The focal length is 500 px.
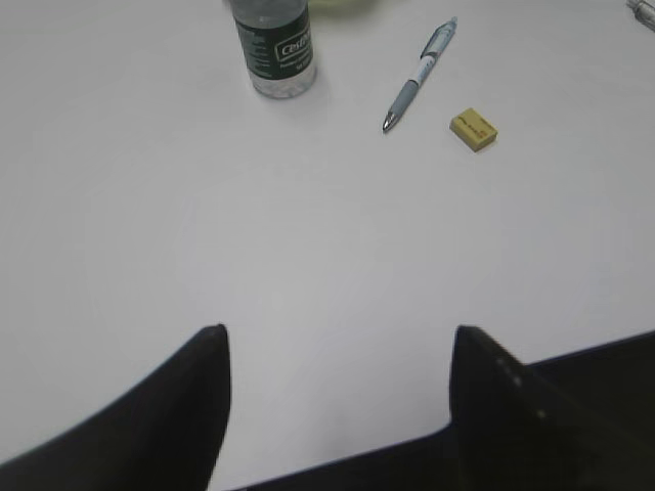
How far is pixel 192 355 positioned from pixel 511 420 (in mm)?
60

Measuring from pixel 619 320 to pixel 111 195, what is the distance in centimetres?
37.8

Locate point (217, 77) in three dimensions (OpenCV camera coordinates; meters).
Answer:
(-0.099, -0.135, 0.455)

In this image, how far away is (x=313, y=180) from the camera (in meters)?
0.40

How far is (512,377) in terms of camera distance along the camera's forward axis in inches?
3.61

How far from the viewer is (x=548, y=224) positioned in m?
0.37

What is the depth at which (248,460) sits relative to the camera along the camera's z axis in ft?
0.99

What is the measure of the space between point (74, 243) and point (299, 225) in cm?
16.9

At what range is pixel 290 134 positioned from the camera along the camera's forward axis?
0.42 metres

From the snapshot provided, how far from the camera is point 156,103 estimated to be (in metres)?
0.44

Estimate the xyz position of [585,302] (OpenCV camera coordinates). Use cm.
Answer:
(17.3, 5.1, 34.0)

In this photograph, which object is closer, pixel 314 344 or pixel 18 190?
pixel 314 344

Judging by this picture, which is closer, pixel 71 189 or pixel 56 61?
pixel 71 189

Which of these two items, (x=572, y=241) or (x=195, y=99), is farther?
(x=195, y=99)

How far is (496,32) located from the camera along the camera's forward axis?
1.526 feet

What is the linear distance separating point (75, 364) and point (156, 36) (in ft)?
1.02

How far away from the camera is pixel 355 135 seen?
0.42 m

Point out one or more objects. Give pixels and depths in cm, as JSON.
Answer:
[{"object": "pen", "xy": [420, 74], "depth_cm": 43.4}, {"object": "eraser", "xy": [473, 130], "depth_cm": 40.1}, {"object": "bottle", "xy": [271, 46], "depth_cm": 38.6}]
